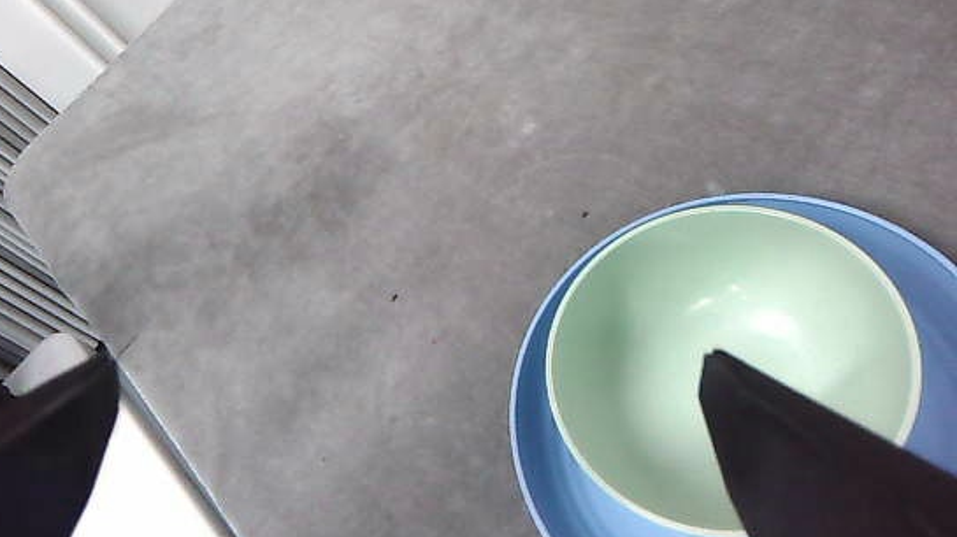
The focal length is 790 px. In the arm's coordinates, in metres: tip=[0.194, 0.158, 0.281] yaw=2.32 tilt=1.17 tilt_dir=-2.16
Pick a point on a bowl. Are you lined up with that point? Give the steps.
Bowl: pixel (764, 285)
Spot straight below the gripper: below the picture
Offset right in the picture ≈ 0.055 m
Offset up in the picture ≈ 0.147 m
Picture right, in the arm's axes = (cos(yaw), sin(yaw)) = (cos(2.32), sin(2.32)) = (-0.681, 0.732)
Picture up, in the arm's axes = (-sin(yaw), cos(yaw)) = (-0.732, -0.681)
Move = offset right * picture right + offset up * picture up = 0.055 * (-0.681, 0.732) + 0.147 * (-0.732, -0.681) = (-0.145, -0.060) m
New position = tip + move = (0.194, 0.158) + (-0.145, -0.060) = (0.049, 0.098) m
Distance to move = sqrt((-0.145)^2 + (-0.060)^2) = 0.157 m
Lined up (within 0.02 m)? 0.157 >= 0.02, so no
